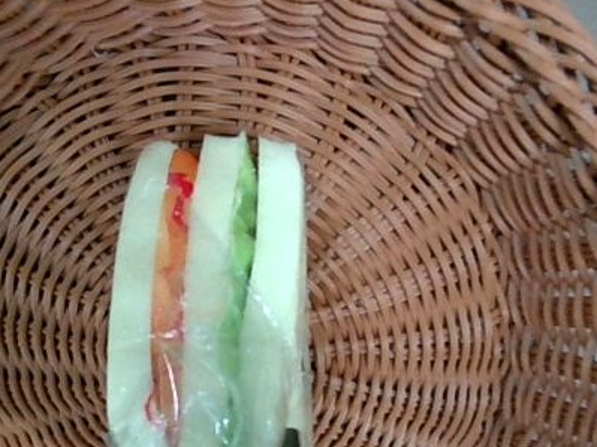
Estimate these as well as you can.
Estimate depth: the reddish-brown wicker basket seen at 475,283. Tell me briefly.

Depth: 20 centimetres.

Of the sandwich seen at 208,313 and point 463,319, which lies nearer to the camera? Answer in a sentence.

The sandwich seen at 208,313 sits closer.

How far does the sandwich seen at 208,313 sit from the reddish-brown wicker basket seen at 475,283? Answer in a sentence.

That's roughly 10 centimetres.

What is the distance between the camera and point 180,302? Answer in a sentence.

It's roughly 15 centimetres from the lens.

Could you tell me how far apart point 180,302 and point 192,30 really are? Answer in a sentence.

My estimate is 9 centimetres.

